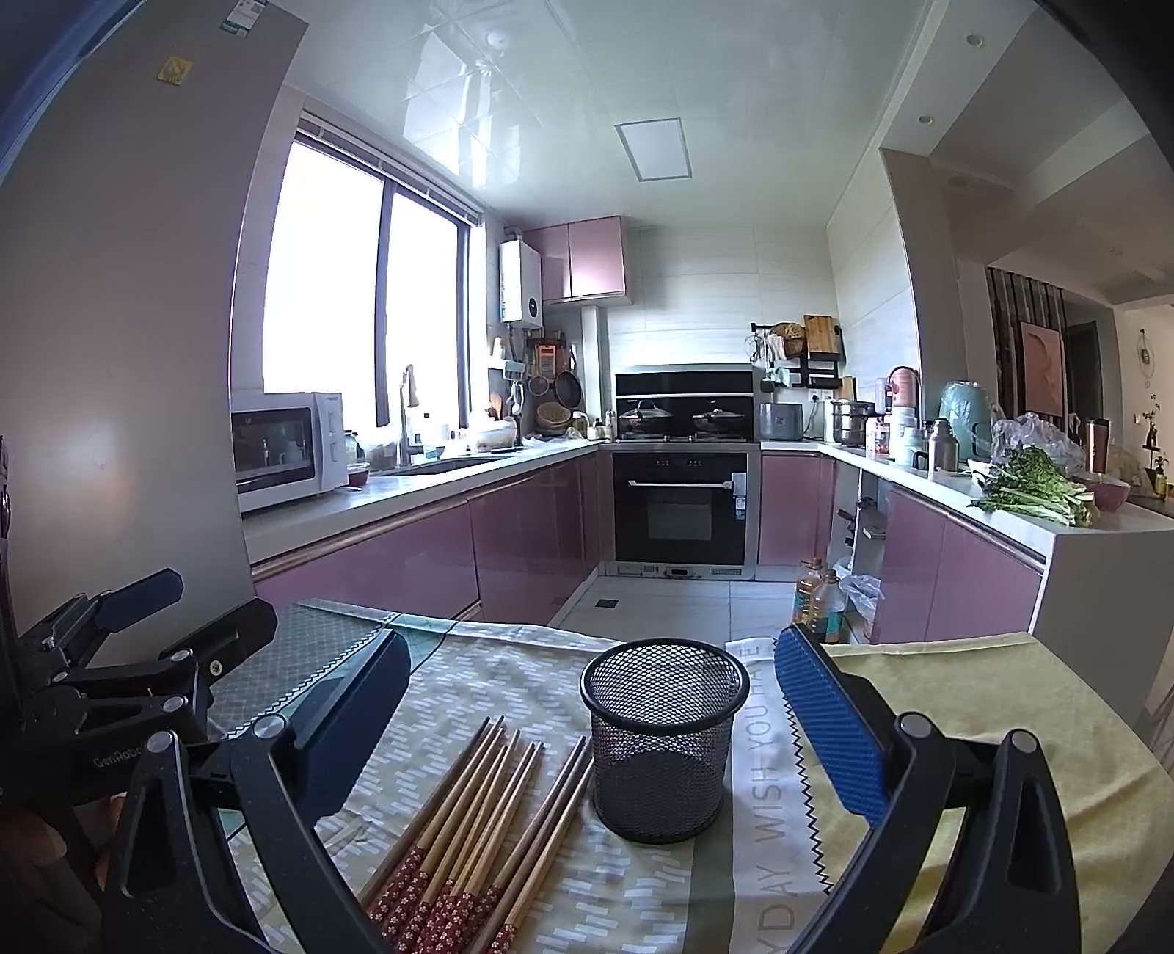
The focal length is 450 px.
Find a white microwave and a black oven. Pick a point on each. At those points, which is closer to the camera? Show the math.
White microwave: pixel (287, 439), depth ≈ 86.7 cm
Black oven: pixel (679, 505), depth ≈ 253.1 cm
Comparison: 86.7 < 253.1
Answer: white microwave
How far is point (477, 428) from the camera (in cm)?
228.1
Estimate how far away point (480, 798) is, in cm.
25.1
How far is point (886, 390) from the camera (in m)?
1.671
